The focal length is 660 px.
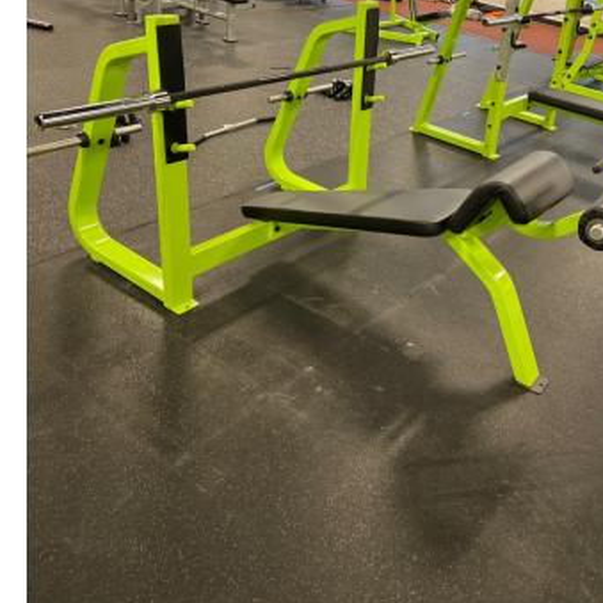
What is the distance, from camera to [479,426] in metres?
1.78

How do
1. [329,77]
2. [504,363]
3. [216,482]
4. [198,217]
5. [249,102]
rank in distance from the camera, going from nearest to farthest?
1. [216,482]
2. [504,363]
3. [198,217]
4. [249,102]
5. [329,77]

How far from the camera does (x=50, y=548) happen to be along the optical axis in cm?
146

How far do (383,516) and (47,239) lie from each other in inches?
61.0

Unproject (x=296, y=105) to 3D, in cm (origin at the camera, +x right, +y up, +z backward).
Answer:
(-2, 75, -247)

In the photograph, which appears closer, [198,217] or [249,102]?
[198,217]

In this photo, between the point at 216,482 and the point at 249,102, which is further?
the point at 249,102

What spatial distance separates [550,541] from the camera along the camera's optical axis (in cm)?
151

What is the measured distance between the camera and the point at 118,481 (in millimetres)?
1593

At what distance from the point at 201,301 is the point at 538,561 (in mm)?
1215

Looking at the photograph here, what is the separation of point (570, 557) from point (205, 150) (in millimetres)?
2404

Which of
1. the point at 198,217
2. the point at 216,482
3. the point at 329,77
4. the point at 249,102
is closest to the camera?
the point at 216,482

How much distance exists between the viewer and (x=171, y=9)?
5614mm

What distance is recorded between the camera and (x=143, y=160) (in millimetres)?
3019

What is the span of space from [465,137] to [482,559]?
2565mm

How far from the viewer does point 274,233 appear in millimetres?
2344

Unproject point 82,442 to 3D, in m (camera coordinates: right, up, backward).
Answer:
(-0.52, -0.33, -1.67)

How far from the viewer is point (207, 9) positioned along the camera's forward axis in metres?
5.45

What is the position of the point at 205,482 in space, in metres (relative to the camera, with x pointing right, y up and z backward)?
(-0.22, -0.41, -1.60)

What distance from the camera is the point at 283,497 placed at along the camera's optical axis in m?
1.57

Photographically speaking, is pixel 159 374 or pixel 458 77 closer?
pixel 159 374

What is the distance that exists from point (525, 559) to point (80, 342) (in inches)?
51.1

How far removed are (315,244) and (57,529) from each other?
4.45 ft
